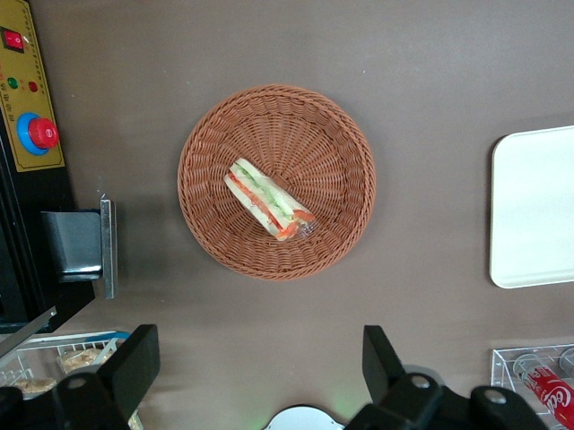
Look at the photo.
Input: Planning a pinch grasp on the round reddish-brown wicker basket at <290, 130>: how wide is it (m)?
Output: About 0.292 meters, judging by the image.
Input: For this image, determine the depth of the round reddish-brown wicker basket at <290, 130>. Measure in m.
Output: Roughly 0.531 meters from the viewpoint.
